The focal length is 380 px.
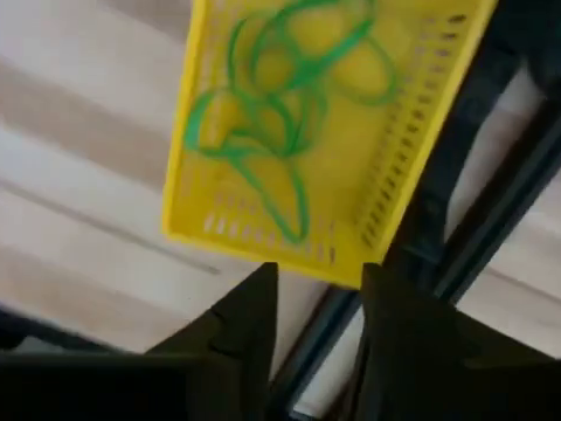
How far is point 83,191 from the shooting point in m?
0.252

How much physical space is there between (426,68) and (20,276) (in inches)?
12.00

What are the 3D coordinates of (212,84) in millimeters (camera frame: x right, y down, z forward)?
(-34, -62, 190)

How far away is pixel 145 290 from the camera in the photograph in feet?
0.925

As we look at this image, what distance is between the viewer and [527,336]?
0.280m

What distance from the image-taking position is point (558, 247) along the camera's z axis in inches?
9.88

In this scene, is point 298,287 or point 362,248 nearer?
point 362,248

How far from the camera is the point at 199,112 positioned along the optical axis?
0.185 meters

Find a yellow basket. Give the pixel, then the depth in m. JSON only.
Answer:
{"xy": [423, 70], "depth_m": 0.185}

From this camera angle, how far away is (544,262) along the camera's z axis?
0.256m

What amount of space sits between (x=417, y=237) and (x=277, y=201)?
0.297 feet

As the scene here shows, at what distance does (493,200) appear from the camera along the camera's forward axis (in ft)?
0.739

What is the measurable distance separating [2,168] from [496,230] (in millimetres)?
315

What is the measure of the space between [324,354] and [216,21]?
228mm

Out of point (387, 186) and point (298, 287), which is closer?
point (387, 186)

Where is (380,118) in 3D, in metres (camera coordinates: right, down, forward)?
(0.058, -0.053, 0.221)

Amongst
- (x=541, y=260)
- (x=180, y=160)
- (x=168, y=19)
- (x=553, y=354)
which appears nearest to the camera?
(x=180, y=160)

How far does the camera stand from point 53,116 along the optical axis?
23.3cm
